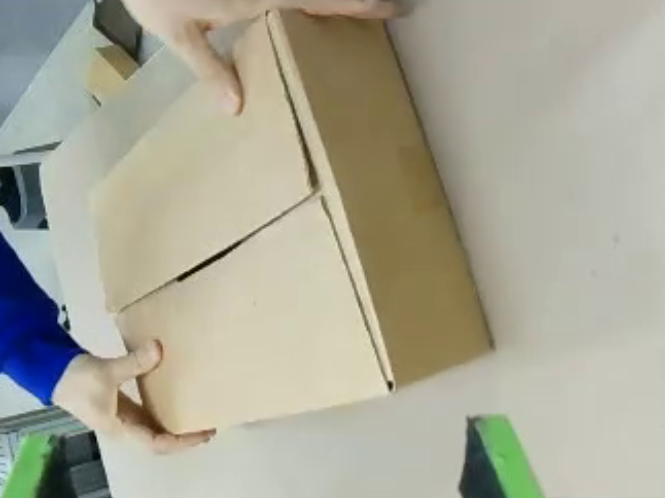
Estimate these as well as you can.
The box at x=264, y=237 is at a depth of 501 mm.
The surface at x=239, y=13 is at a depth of 452 mm.
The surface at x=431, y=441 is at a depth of 546 mm.
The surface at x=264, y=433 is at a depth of 720 mm.
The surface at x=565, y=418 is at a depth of 452 mm.
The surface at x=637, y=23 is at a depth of 376 mm.
